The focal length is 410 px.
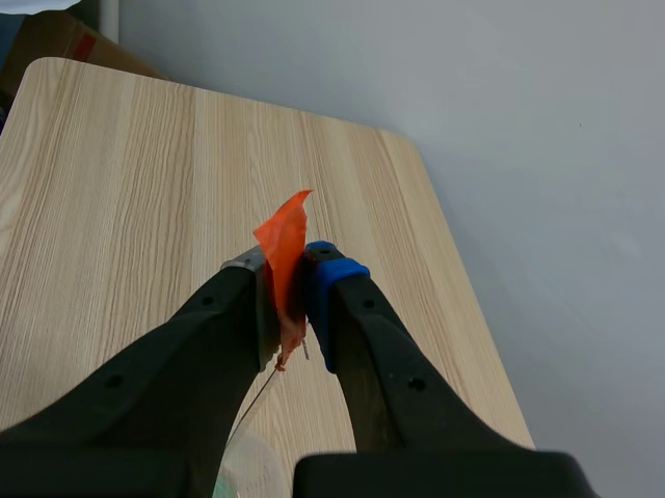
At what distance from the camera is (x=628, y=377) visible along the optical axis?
3.099 ft

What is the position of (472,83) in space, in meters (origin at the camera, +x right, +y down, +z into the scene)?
(0.216, -0.264, 0.653)

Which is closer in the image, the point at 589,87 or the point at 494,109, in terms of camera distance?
the point at 589,87

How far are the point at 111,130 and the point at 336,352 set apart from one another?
52.0 centimetres

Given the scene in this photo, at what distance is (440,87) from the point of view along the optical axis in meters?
0.675

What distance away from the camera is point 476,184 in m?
0.771

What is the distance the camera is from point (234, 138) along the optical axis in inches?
22.90

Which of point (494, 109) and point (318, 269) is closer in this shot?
point (318, 269)

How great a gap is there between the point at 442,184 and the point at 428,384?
769 millimetres

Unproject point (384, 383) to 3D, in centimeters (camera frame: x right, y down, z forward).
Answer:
(0.8, 2.2, 6.6)

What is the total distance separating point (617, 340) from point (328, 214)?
747 millimetres

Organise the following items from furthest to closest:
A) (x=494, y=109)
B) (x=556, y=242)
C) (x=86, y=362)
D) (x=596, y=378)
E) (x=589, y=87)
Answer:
(x=596, y=378), (x=556, y=242), (x=494, y=109), (x=589, y=87), (x=86, y=362)

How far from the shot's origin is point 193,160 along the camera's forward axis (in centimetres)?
52.9

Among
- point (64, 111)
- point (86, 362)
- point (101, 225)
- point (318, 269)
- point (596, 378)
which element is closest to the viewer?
point (318, 269)

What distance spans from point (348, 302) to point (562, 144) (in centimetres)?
70.3

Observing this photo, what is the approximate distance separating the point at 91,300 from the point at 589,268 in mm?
837

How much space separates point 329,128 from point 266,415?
1.543 ft

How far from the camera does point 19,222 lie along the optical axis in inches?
15.59

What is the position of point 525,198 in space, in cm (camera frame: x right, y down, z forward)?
(34.7, -8.9, 75.2)

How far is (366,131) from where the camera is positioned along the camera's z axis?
721 mm

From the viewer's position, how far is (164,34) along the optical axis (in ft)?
2.638

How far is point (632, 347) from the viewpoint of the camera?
2.890ft

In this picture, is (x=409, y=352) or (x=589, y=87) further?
(x=589, y=87)
